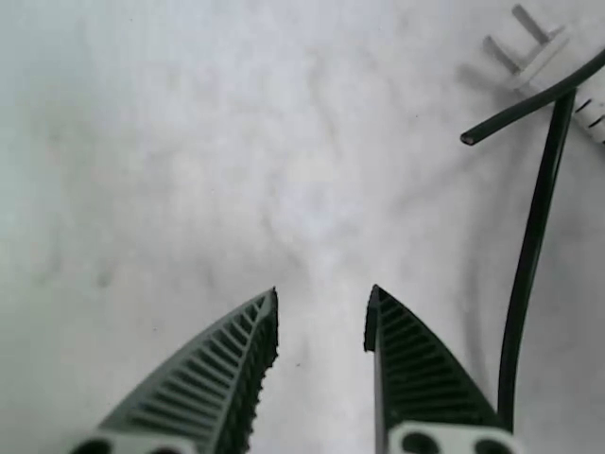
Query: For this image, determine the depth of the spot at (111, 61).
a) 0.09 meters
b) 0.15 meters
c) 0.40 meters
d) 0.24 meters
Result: b
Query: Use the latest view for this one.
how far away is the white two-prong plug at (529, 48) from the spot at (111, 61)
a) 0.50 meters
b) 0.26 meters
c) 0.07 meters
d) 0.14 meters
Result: d
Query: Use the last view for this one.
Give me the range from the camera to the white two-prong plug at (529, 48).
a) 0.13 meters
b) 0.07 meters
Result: a
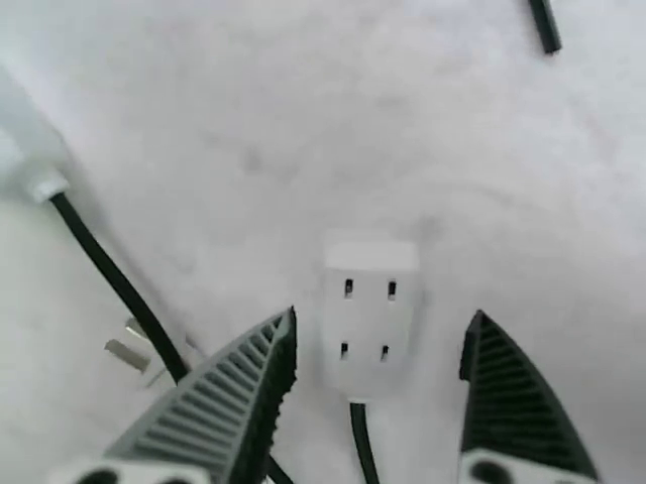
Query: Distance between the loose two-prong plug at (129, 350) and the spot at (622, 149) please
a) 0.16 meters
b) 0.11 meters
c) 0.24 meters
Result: a
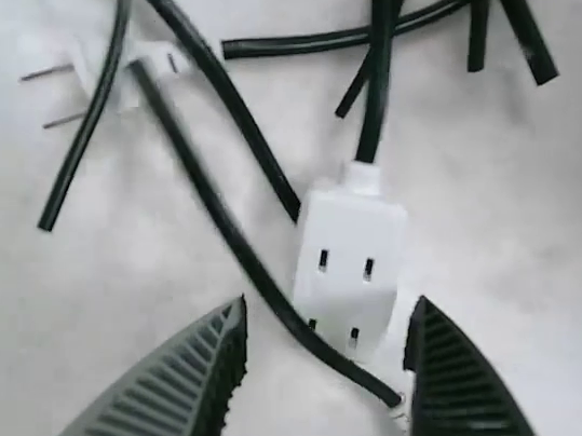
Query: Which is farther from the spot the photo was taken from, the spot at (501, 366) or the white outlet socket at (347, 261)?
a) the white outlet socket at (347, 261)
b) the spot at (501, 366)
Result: b
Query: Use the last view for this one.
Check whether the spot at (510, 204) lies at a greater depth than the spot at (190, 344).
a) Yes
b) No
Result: a
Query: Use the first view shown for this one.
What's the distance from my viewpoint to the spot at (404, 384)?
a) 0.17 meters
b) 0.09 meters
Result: b
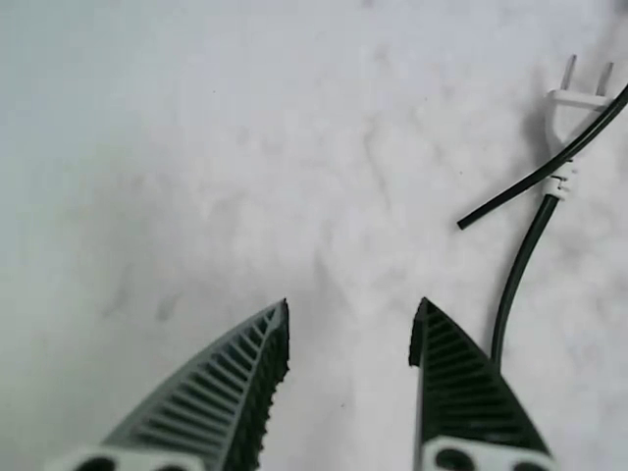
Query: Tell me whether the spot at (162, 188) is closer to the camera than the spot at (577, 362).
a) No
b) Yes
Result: a
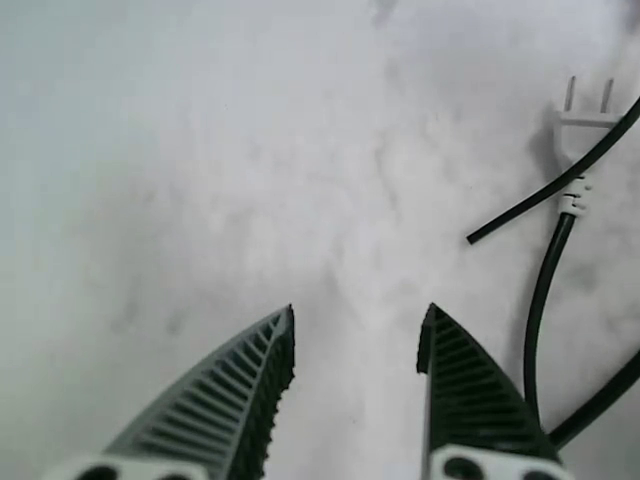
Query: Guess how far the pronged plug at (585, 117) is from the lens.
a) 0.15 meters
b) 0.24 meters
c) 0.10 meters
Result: a
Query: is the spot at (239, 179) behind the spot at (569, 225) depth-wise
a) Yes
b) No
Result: a
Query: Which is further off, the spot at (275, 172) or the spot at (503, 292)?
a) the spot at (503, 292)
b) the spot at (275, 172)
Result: b
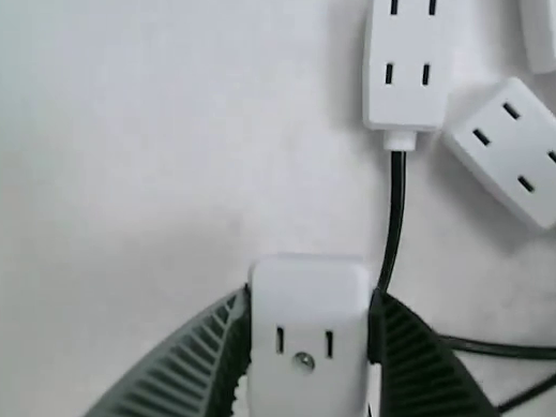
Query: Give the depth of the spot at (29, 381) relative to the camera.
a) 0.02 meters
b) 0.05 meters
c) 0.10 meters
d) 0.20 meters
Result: d
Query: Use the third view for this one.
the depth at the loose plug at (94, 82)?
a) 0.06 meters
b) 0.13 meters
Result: b
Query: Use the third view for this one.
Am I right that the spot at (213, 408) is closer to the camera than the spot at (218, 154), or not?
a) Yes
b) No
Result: a
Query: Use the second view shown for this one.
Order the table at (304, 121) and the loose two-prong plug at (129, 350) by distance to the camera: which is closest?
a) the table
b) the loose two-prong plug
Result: a
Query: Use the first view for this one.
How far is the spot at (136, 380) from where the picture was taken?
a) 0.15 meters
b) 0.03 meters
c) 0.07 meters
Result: a
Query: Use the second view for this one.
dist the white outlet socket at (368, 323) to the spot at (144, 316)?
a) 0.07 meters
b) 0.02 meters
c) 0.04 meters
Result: a
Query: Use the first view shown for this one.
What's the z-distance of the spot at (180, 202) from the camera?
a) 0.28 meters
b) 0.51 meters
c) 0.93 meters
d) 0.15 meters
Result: d
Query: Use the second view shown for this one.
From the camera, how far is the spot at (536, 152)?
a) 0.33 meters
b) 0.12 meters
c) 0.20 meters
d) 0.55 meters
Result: b
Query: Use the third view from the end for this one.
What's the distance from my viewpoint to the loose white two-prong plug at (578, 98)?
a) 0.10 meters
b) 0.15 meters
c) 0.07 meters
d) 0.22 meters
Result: b
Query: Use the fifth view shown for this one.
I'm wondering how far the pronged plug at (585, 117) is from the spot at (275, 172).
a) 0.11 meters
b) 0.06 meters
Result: a
